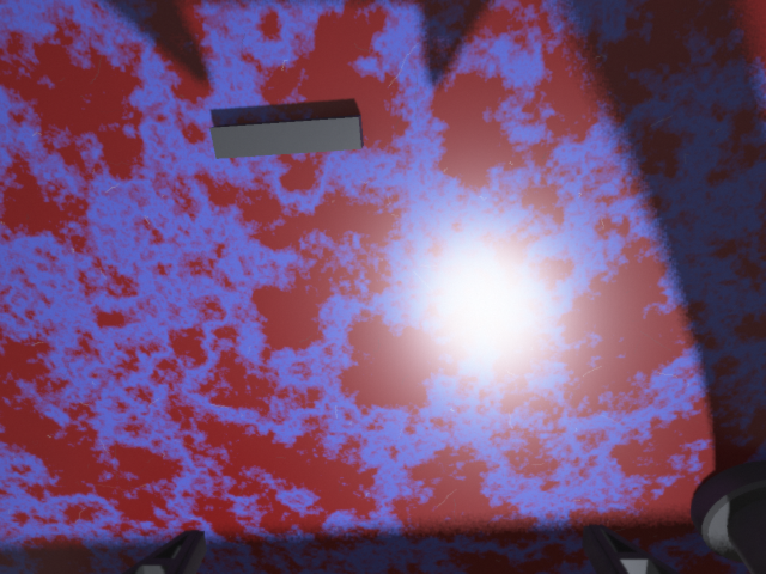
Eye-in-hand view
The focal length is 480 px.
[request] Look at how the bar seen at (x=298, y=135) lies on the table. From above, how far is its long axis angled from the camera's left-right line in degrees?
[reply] ~4°
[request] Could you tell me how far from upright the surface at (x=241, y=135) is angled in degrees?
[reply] ~90°
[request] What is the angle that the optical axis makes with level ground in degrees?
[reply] ~65°
